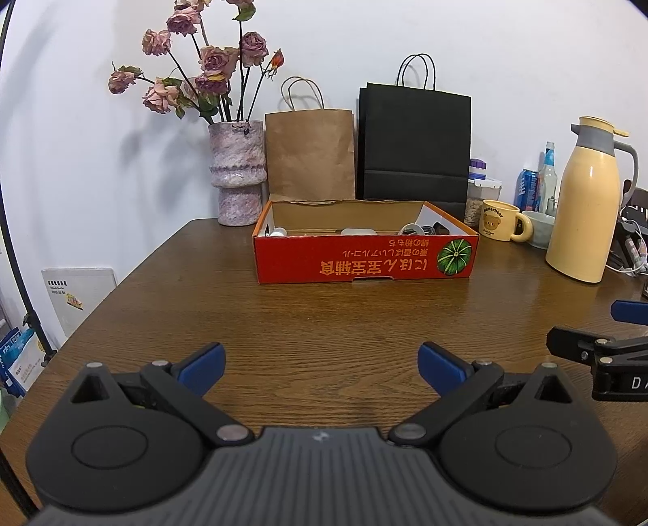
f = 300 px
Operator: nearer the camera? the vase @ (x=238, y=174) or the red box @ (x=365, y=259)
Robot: The red box.
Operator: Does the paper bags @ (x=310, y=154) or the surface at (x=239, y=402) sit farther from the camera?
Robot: The paper bags @ (x=310, y=154).
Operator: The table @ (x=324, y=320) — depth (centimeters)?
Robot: 34.0 cm.
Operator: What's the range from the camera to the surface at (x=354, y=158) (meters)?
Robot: 0.697 m.
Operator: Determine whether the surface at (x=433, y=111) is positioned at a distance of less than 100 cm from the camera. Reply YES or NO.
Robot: YES.
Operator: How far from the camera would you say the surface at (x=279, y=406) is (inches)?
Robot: 8.9 in.
